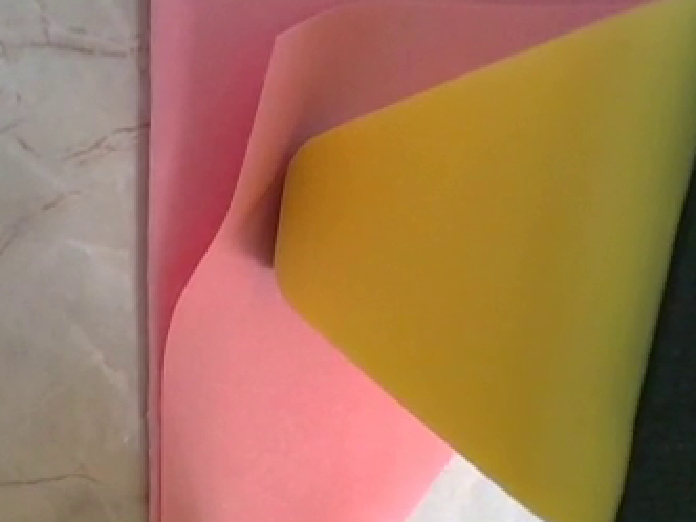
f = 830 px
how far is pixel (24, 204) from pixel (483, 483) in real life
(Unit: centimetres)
My estimate is 8.7 centimetres.
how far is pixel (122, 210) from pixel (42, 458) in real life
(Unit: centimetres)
My estimate is 2.4 centimetres.
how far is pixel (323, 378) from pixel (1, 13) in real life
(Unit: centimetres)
My estimate is 5.0 centimetres.
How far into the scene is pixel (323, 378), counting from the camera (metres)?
Maybe 0.091 metres.
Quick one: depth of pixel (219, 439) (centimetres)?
That's 8.4 centimetres.
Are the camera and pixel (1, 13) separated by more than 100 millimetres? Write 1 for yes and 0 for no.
0
